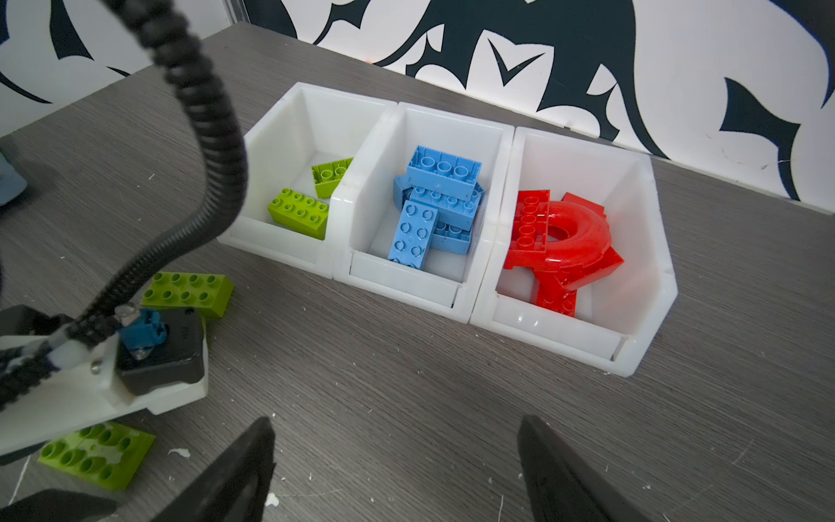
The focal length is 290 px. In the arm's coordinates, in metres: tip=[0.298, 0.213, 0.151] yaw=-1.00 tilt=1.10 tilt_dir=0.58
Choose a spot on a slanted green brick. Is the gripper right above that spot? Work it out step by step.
Slanted green brick: pixel (100, 453)
Spot straight below the gripper: (402, 463)
Offset right in the picture: about -0.208 m
Offset up in the picture: about 0.007 m
Picture right, in the arm's axes = (cos(yaw), sin(yaw)) = (cos(-1.00), sin(-1.00)) = (0.540, -0.841)
Picture up, in the arm's axes = (-sin(yaw), cos(yaw)) = (0.841, 0.540)
Move = offset right * picture right + offset up * picture up = -0.208 * (0.540, -0.841) + 0.007 * (0.841, 0.540) = (-0.106, 0.179) m
New position = tip + move = (0.298, 0.213) + (-0.106, 0.179) = (0.192, 0.392) m
Distance to move = sqrt((-0.106)^2 + 0.179^2) = 0.208 m
Lined up (within 0.02 m)? 0.208 >= 0.02, so no
